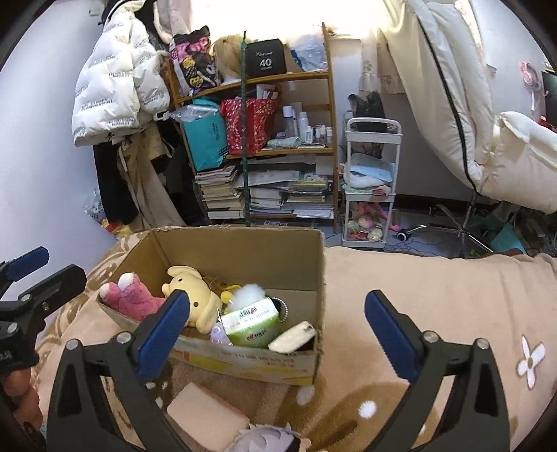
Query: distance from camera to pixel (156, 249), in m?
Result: 0.288 m
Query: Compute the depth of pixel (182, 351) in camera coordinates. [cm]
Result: 17.3 cm
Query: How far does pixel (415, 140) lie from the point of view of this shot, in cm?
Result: 89.8 cm
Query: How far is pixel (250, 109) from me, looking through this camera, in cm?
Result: 75.7 cm
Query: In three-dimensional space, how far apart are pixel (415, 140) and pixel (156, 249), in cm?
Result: 121.0 cm
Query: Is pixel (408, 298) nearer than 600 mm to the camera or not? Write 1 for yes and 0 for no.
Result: 1
